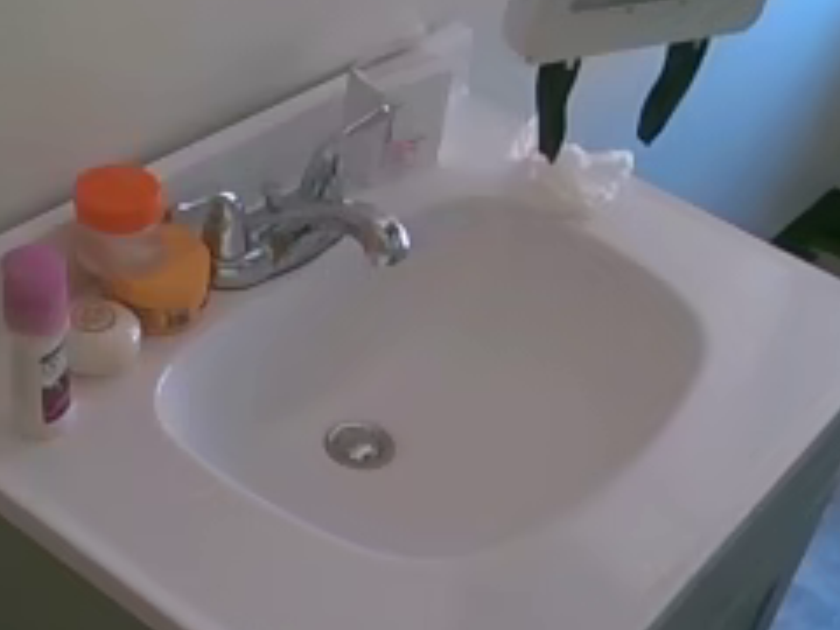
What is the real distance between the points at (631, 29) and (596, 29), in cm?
3.0
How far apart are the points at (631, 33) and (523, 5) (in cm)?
8.9
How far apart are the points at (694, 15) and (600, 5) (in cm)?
8.5
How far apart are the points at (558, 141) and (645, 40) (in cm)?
9.6
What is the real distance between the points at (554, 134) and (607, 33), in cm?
9.0
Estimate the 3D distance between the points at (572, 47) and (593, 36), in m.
0.02
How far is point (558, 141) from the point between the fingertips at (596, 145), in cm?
5.1
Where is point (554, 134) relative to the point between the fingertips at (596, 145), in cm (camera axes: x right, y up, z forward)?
-3.7, -0.2, -4.5
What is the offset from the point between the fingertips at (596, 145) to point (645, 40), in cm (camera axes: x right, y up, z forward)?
2.3, 5.4, -8.8
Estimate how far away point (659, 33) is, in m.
0.97
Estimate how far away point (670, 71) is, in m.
1.02
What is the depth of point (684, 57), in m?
1.01
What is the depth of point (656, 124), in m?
1.05
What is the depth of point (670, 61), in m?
1.01
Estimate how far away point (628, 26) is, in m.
0.95
